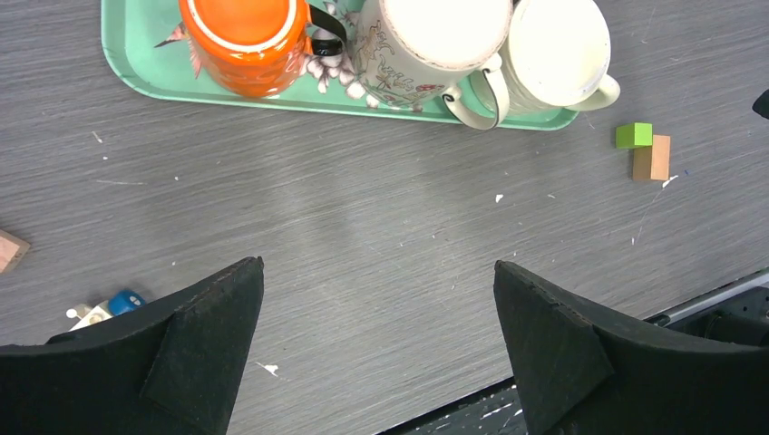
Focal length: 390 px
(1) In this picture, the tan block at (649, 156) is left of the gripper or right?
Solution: Right
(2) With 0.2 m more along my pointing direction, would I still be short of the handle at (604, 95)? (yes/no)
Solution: Yes
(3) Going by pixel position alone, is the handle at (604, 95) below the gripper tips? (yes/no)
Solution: No
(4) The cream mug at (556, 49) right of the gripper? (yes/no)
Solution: Yes
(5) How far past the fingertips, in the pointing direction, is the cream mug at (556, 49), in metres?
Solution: Approx. 0.23 m
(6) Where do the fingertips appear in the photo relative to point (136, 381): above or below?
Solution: Above
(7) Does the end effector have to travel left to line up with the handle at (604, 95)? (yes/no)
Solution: No
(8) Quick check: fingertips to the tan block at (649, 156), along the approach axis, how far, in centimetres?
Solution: Approx. 25 cm
